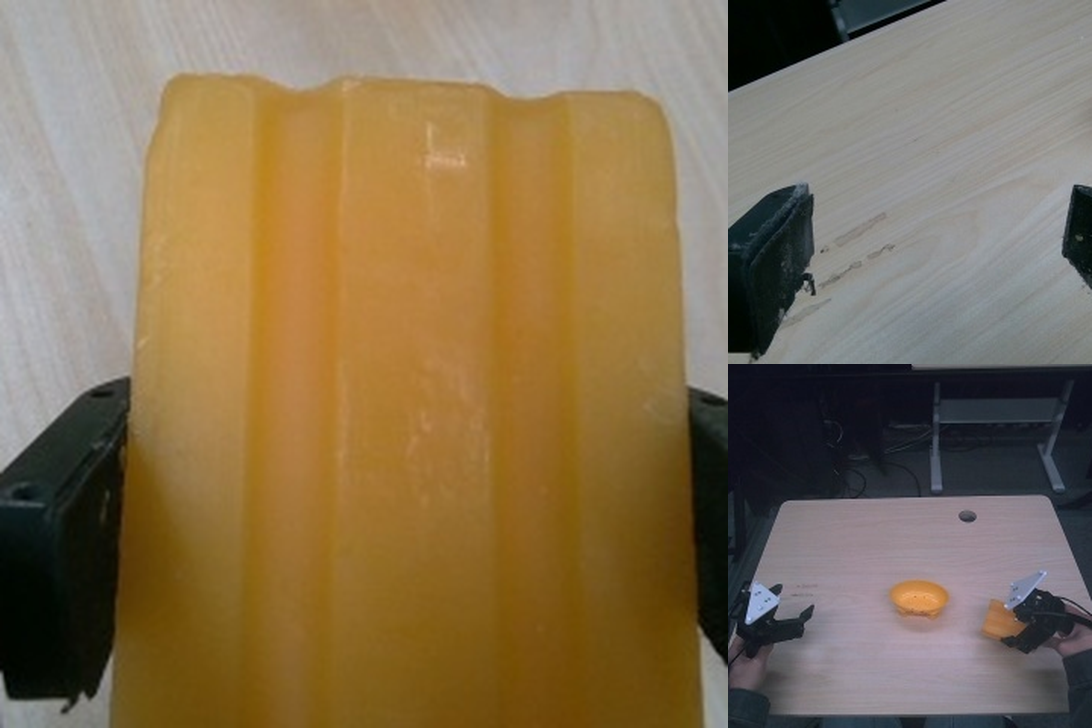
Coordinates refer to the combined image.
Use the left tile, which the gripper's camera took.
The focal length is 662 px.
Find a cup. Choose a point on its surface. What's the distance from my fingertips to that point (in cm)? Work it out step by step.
Where the fingertips would meet: at (382, 401), depth ≈ 11.2 cm
Cup: at (410, 423), depth ≈ 7.7 cm
Ahead = object depth - fingertip depth = 7.7 - 11.2 = -3.5 cm
Right of the fingertips ≈ 0.1 cm
Down from the fingertips ≈ 0.0 cm
Total distance = √(ahead² + right² + down²) = √((-3.5)² + 0.1² + 0.0²) = 3.5 cm
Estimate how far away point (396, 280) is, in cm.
7.9
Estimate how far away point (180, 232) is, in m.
0.081
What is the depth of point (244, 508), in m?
0.077
